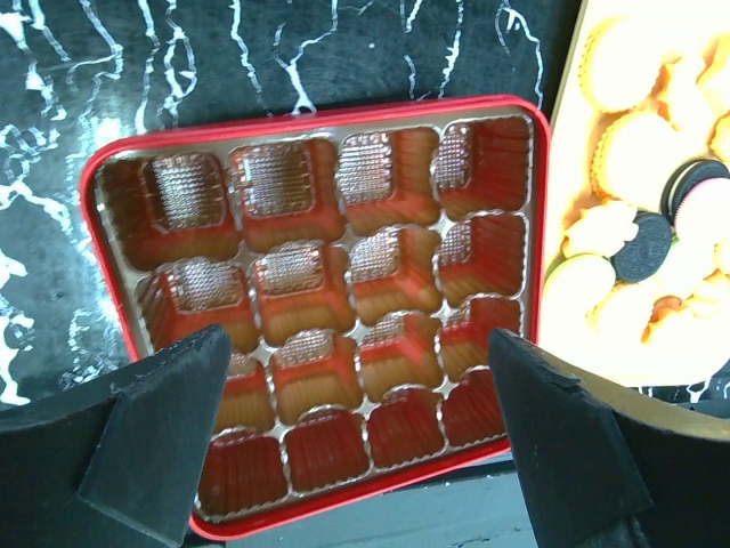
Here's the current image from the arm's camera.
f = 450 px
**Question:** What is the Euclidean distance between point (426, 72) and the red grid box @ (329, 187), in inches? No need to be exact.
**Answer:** about 3 inches

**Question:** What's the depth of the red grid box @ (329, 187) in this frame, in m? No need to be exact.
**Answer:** about 0.20 metres

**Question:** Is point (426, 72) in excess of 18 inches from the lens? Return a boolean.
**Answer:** false

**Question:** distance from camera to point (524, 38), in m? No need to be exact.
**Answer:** about 0.23 metres

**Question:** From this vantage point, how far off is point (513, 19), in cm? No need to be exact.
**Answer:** about 22 centimetres

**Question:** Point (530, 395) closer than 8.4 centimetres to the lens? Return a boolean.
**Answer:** false

